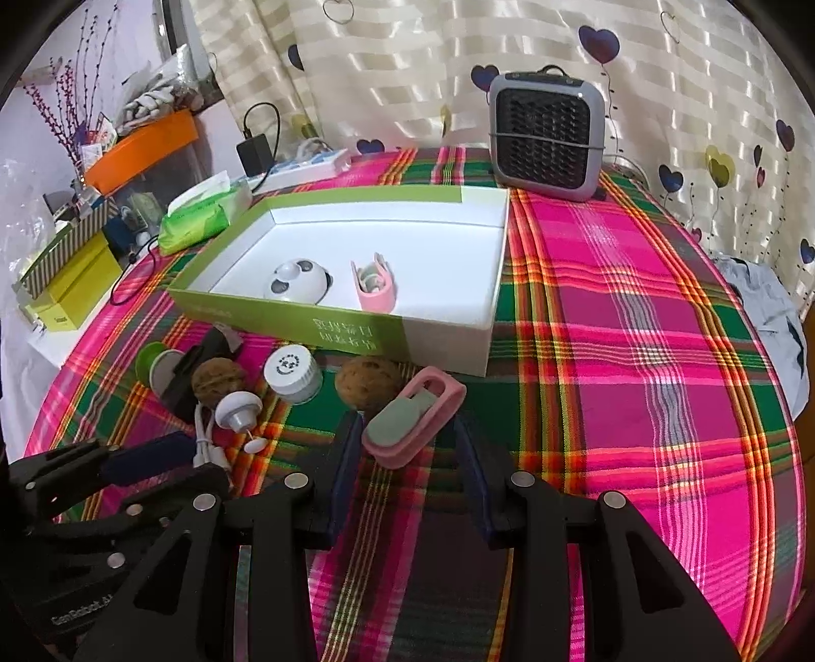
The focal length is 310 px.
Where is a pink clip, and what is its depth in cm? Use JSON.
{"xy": [375, 283], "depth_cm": 18.9}
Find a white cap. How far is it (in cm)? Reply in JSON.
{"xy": [293, 373], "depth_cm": 14.4}
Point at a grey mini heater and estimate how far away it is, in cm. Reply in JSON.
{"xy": [547, 120], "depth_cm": 21.6}
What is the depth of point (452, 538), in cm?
10.3
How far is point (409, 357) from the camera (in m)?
0.154
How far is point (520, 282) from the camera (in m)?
0.191
